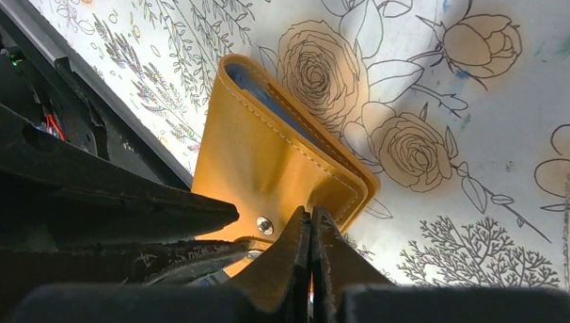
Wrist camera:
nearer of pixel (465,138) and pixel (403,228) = pixel (465,138)
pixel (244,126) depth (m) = 0.155
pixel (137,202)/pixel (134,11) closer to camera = pixel (137,202)
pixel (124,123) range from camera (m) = 0.283
